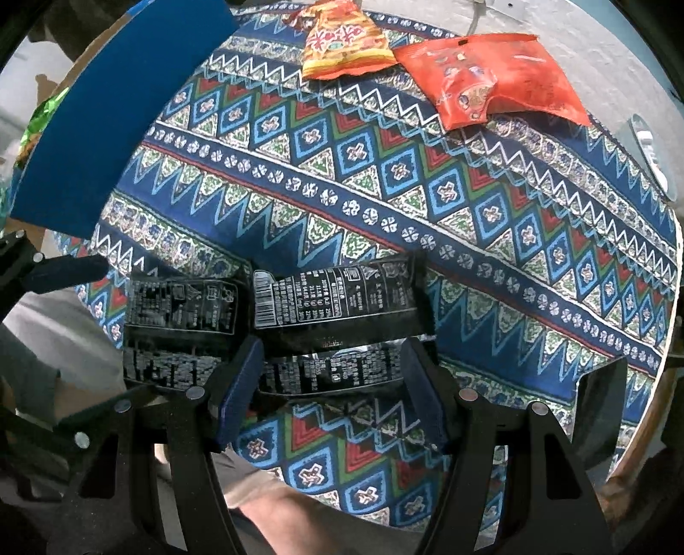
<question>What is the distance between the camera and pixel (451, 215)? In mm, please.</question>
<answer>164 mm, roughly.</answer>
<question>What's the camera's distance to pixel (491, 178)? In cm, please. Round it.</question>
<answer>Its depth is about 16 cm.</answer>
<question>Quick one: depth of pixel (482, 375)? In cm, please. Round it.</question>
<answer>Around 15 cm.</answer>
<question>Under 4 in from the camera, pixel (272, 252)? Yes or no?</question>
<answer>No.</answer>
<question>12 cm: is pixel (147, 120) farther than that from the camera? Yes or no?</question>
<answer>Yes.</answer>
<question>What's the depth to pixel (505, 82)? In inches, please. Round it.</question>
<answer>Roughly 5 in.</answer>
